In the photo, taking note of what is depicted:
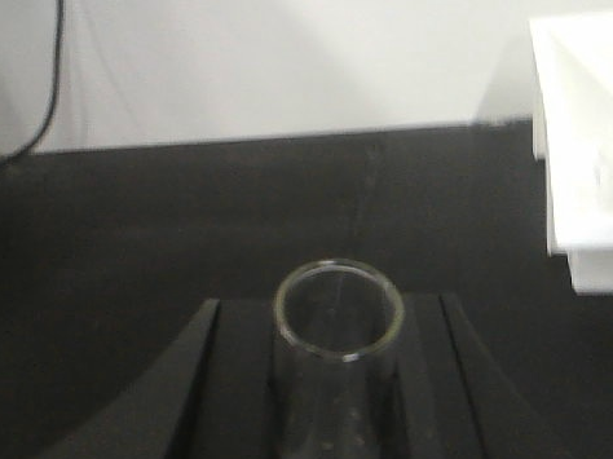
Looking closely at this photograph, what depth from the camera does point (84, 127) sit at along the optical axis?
0.763 metres

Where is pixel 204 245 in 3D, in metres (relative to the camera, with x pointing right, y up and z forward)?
(-0.092, -0.014, 0.583)

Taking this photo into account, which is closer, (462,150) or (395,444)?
(395,444)

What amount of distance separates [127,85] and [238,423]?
2.261 feet

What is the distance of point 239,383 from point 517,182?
51.2 cm

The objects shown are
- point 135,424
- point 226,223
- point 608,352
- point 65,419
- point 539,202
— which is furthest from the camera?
point 226,223

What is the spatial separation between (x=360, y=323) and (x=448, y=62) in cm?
56.8

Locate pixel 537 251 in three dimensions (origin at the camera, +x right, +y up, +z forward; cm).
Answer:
(17.2, -1.6, 47.5)

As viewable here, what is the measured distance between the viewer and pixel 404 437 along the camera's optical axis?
8.1cm

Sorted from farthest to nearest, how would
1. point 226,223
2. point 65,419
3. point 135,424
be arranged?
point 226,223 > point 65,419 > point 135,424

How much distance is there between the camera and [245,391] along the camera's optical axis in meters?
0.089

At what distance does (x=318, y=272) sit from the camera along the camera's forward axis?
107 mm

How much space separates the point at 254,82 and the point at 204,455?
63.1cm

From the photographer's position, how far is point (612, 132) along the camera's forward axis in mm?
549

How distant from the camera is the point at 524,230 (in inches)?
19.70

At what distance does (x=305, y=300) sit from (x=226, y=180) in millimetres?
595

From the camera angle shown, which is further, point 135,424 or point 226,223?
point 226,223

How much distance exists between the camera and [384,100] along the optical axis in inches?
25.90

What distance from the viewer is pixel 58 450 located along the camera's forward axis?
0.245ft

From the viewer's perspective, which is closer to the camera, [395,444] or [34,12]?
[395,444]

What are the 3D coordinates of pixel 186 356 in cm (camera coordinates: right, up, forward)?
(-1.7, -1.8, 9.4)

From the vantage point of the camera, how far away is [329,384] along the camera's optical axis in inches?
3.57

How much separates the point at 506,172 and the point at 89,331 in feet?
1.247
